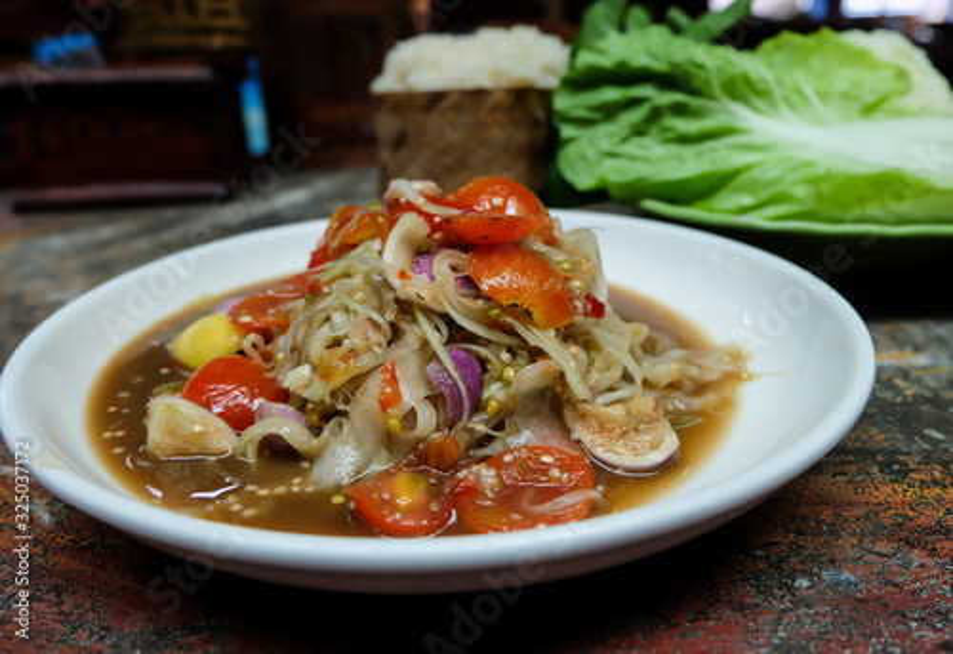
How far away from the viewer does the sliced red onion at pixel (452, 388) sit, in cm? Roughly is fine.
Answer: It's 29 centimeters away.
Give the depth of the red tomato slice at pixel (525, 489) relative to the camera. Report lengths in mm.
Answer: Somewhere near 269 millimeters.
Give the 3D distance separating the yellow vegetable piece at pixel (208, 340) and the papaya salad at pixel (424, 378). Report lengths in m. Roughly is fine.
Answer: It comes to 0.10 meters.
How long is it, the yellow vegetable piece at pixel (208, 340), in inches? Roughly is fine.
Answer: Somewhere around 1 inch.
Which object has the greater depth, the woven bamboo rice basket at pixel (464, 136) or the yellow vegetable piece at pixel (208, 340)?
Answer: The more distant is the woven bamboo rice basket.
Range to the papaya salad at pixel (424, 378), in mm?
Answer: It's 293 millimeters away.
